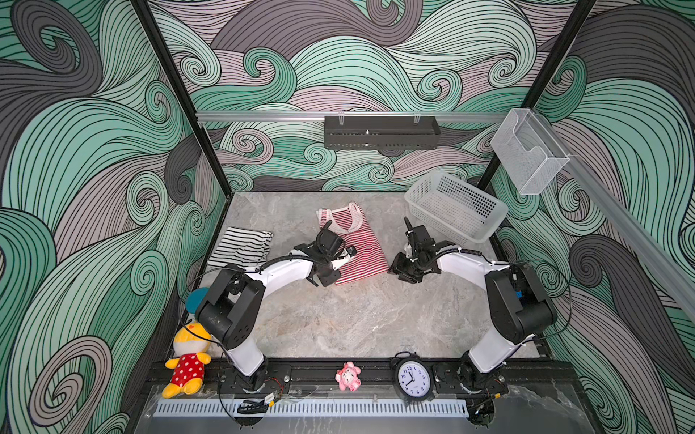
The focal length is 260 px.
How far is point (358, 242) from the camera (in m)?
1.027
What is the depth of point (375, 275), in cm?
94.7
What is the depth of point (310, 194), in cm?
123.2
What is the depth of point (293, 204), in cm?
119.8
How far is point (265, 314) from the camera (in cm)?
87.4
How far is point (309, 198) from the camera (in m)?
1.219
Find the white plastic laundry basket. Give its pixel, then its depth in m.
(459, 208), 1.167 m
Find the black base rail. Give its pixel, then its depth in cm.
(282, 377), 74.7 cm
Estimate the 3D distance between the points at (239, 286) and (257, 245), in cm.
54.2
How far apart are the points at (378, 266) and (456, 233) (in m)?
0.320
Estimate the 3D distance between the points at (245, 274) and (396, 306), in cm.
57.2
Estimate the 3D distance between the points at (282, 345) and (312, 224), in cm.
48.1
